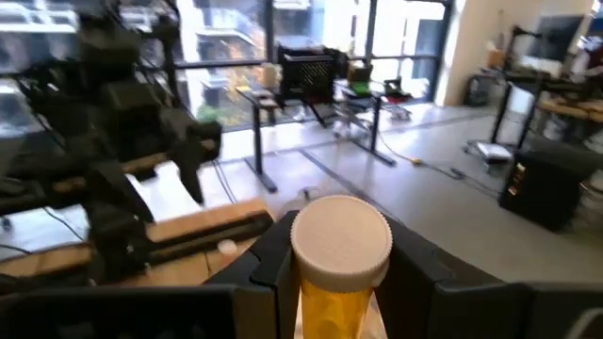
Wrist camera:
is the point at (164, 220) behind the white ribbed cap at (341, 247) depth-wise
Yes.
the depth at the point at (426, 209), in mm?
2471 millimetres.
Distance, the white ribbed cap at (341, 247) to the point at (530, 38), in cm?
352.3 centimetres.
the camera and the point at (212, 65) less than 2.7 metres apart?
No.
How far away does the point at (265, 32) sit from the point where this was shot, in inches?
145.2 inches.
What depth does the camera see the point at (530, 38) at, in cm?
271.5 centimetres.
